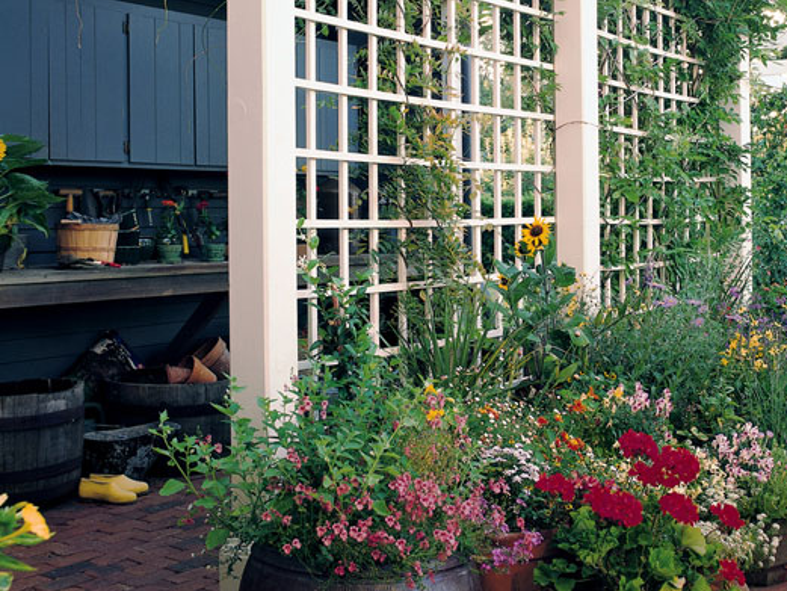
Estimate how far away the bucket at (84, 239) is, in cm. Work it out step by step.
Edge pixels: (57, 242), (117, 242)
Real span ≈ 29.7 cm
Apparent span = 117 - 57 = 60 px
Focal length ≈ 1050 px
Distance = focal length · real span / apparent span = 1050 · 29.7 / 60 = 519.8 cm
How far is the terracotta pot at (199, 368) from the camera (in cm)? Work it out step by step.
Edge pixels: (185, 378), (217, 378)
Real span ≈ 17.3 cm
Apparent span = 217 - 185 = 32 px
Distance = focal length · real span / apparent span = 1050 · 17.3 / 32 = 567.7 cm
